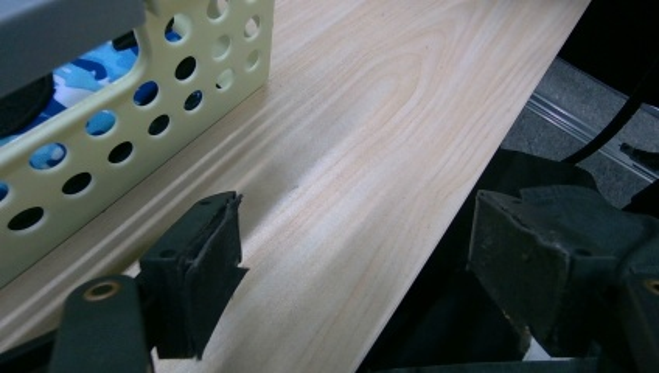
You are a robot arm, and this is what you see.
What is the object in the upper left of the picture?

It is a pale yellow basket with round holes in its side.

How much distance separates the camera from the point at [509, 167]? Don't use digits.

Twenty-nine centimetres.

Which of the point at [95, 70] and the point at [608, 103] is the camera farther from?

The point at [608, 103].

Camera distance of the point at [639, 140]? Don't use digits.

One hundred twenty-nine centimetres.

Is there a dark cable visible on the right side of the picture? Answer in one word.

Yes

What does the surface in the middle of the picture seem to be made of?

Light-coloured wood or wood laminate

